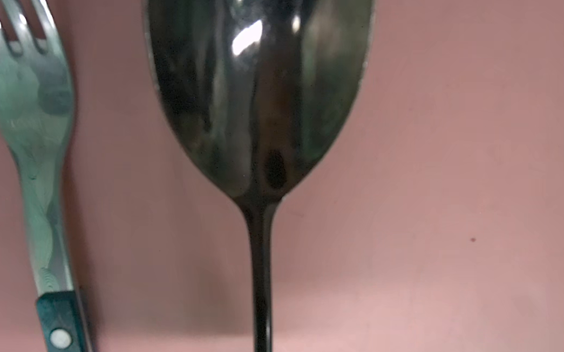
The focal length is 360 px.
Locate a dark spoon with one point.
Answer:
[259,54]

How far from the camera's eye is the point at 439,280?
0.114 meters

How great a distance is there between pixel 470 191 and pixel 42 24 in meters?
0.126

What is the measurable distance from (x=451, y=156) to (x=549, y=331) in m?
0.066

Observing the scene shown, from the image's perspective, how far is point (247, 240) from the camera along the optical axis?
0.109 meters

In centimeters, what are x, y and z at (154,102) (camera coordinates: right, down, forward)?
(-3.6, -1.9, 10.2)

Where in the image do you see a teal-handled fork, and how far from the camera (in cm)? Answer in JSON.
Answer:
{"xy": [38, 110], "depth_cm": 9.8}

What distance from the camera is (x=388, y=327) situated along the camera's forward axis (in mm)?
115

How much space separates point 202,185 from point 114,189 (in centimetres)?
2.6

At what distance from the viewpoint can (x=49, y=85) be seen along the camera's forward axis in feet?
0.318

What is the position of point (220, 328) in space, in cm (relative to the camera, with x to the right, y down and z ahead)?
(-2.0, 4.6, 11.2)

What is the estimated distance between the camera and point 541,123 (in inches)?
4.29

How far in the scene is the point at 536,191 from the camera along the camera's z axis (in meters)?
0.112

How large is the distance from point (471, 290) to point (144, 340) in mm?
106

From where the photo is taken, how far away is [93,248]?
106mm

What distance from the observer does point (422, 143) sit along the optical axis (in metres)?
0.108
